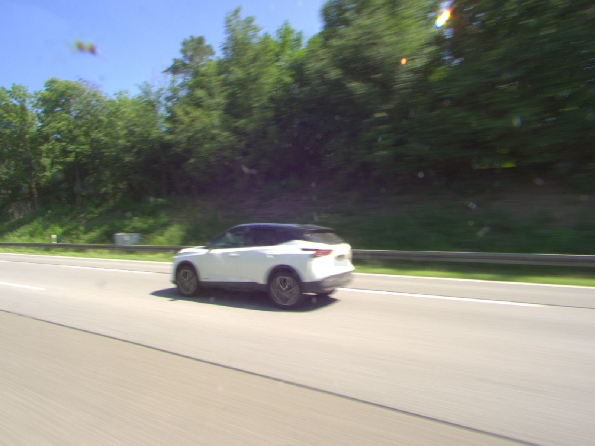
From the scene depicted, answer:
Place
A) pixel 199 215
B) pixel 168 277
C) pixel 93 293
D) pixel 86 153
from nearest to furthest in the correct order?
pixel 93 293
pixel 168 277
pixel 199 215
pixel 86 153

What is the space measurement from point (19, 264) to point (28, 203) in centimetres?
3802

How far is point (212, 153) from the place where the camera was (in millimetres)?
28781

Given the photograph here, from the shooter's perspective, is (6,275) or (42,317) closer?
(42,317)

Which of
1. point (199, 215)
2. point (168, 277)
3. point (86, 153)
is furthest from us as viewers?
point (86, 153)

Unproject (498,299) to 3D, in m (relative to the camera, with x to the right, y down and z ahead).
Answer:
(4.40, 1.60, 8.15)

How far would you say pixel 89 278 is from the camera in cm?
1145

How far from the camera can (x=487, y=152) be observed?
19097mm

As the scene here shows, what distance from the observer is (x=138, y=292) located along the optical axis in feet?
28.5

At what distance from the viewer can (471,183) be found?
1886 centimetres

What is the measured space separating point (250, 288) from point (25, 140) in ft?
160

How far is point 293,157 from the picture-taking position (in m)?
27.6

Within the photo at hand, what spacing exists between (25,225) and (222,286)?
42768mm

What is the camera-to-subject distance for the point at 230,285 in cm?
761

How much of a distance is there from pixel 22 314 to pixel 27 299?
1621mm

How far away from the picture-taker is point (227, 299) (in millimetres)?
7784

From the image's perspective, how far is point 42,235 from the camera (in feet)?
109

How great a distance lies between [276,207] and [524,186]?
543 inches

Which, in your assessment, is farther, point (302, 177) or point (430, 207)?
point (302, 177)

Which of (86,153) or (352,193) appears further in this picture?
(86,153)

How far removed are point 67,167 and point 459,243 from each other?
1844 inches

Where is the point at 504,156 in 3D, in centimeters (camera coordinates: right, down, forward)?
(1080, -332, 1956)

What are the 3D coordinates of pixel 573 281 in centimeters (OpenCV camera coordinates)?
(758, 156, 1032)
